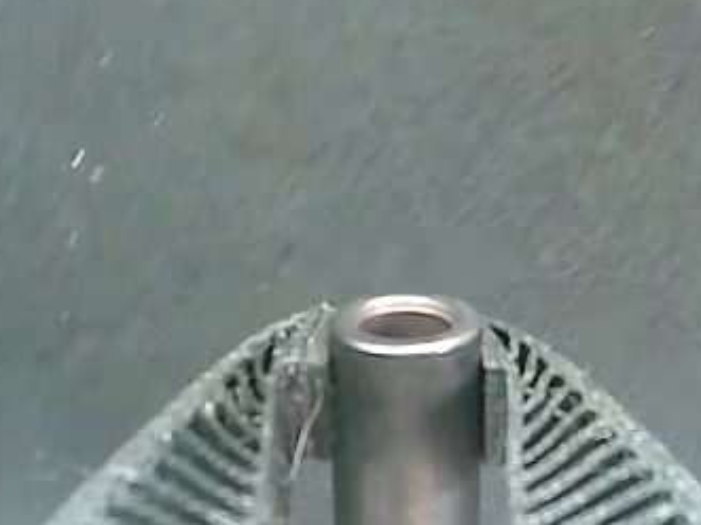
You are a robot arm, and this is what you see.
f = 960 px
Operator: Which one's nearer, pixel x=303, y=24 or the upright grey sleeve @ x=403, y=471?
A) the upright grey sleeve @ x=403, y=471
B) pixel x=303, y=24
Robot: A) the upright grey sleeve @ x=403, y=471
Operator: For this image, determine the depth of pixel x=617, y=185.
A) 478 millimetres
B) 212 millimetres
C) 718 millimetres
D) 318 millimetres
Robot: B) 212 millimetres
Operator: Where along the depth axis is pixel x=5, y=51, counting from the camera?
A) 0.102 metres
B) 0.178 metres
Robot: B) 0.178 metres
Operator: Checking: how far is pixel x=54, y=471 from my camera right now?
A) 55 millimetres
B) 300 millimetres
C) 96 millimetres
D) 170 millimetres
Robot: D) 170 millimetres
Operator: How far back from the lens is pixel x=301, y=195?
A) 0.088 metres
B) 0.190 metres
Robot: B) 0.190 metres
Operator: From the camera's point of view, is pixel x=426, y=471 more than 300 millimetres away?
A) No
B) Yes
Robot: A) No
